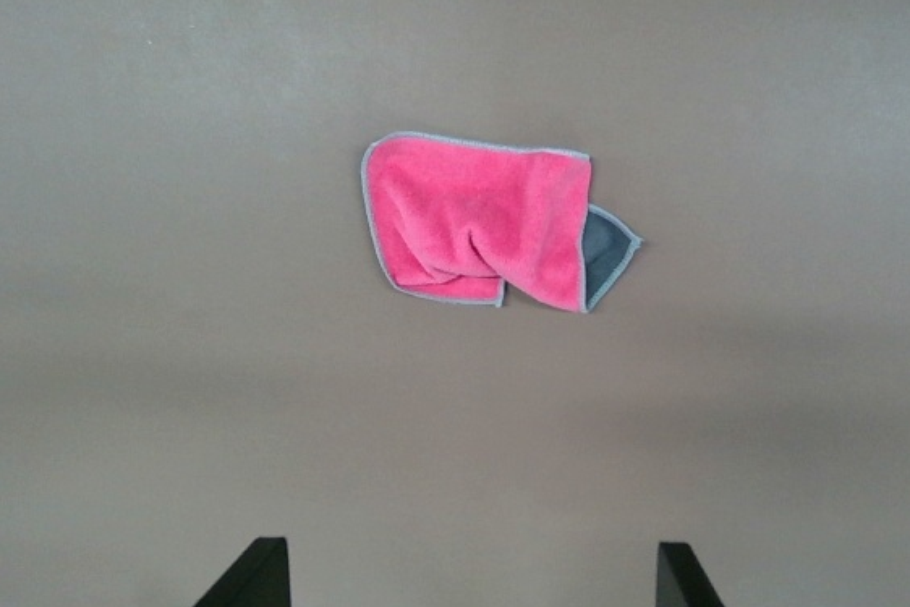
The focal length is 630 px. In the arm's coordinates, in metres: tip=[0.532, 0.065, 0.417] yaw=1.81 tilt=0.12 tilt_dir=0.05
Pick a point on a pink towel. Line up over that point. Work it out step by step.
Pink towel: pixel (472, 217)
Going straight down, the gripper lands at: (514, 286)
Error right in the picture ~ -0.035 m
Error up in the picture ~ 0.063 m
Picture right, in the arm's axes = (cos(yaw), sin(yaw)) = (cos(1.81), sin(1.81)) = (-0.237, 0.972)
Picture up, in the arm's axes = (-sin(yaw), cos(yaw)) = (-0.972, -0.237)
Move = error right * picture right + error up * picture up = -0.035 * (-0.237, 0.972) + 0.063 * (-0.972, -0.237) = (-0.053, -0.049) m
Target = tip + move = (0.532, 0.065) + (-0.053, -0.049) = (0.479, 0.016) m
Distance to move = sqrt((-0.053)**2 + (-0.049)**2) = 0.072 m
Lined up before the move (within 0.02 m)? 0.072 >= 0.02, so no
